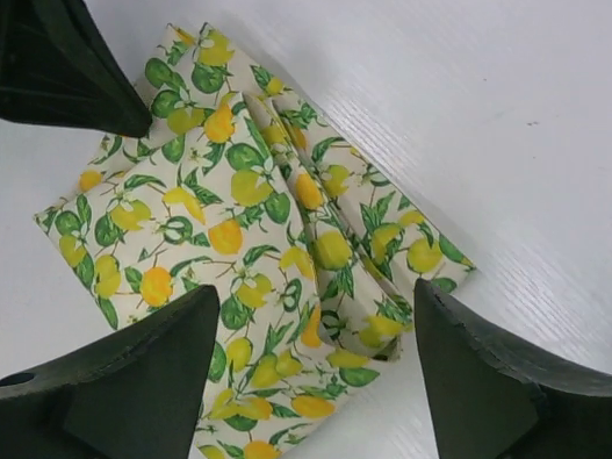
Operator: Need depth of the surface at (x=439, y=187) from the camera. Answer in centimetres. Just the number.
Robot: 26.5
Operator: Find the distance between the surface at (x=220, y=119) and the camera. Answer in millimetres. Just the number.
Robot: 265
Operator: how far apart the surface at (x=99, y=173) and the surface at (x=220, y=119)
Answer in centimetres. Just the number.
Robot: 12.1
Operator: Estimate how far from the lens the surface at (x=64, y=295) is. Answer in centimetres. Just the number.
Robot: 34.7
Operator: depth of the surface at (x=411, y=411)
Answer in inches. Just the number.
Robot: 10.6
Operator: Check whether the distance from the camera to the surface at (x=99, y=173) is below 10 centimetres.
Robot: no
